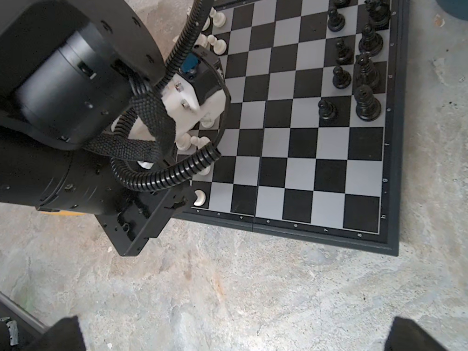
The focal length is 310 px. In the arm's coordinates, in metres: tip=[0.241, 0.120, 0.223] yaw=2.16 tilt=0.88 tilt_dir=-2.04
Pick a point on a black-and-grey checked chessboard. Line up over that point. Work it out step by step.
Black-and-grey checked chessboard: at (306, 175)
Where the gripper would land: (354, 281)
Error right in the image ≈ -0.029 m
Error up in the image ≈ 0.086 m
Image right, in the arm's axes = (cos(yaw), sin(yaw)) = (cos(2.16), sin(2.16)) = (-0.556, 0.831)
Image up, in the arm's axes = (-sin(yaw), cos(yaw)) = (-0.831, -0.556)
Move = error right * image right + error up * image up = -0.029 * (-0.556, 0.831) + 0.086 * (-0.831, -0.556) = (-0.055, -0.072) m
Target = tip + move = (0.241, 0.120) + (-0.055, -0.072) = (0.186, 0.048) m
Distance to move = sqrt((-0.055)^2 + (-0.072)^2) = 0.091 m
Lined up before the move (within 0.02 m)? 0.091 >= 0.02, so no
